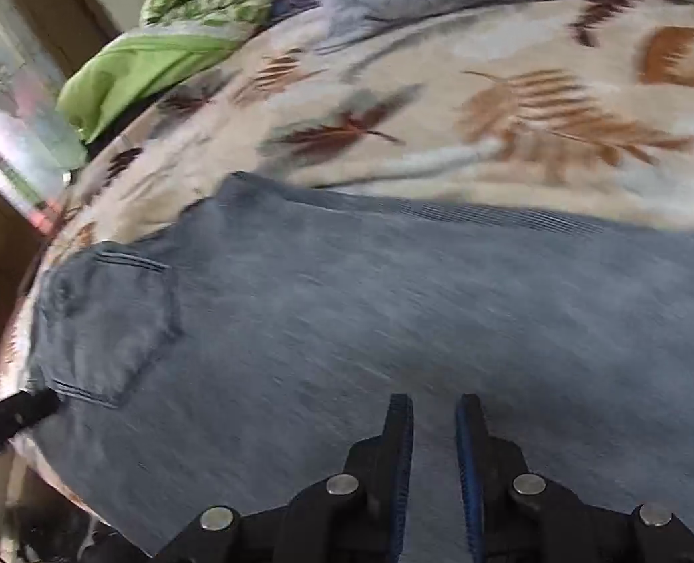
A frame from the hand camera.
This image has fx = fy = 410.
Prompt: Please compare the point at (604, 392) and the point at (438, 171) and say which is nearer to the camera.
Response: The point at (604, 392).

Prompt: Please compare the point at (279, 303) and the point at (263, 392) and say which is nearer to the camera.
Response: The point at (263, 392).

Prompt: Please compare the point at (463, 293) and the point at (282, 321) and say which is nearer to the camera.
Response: The point at (463, 293).

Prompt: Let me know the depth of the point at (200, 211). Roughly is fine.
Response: 12 inches.

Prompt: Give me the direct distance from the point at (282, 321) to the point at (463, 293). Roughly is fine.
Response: 4 inches.

